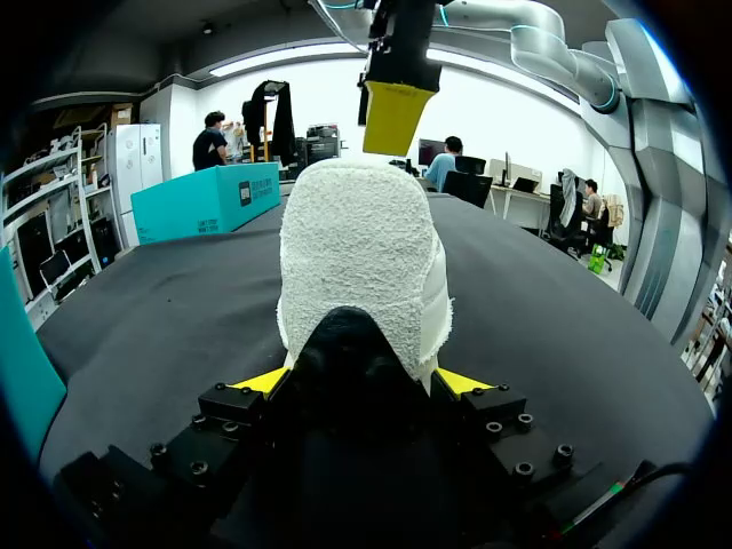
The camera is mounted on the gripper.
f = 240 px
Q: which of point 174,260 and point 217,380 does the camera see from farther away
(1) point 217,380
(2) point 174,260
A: (2)
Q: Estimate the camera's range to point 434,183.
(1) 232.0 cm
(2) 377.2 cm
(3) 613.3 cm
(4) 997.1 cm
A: (1)
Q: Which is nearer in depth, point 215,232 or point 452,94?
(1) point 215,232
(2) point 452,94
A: (1)
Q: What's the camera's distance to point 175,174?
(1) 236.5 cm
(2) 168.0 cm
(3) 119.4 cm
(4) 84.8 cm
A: (1)
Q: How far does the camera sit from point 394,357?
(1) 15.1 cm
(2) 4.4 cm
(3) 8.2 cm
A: (3)
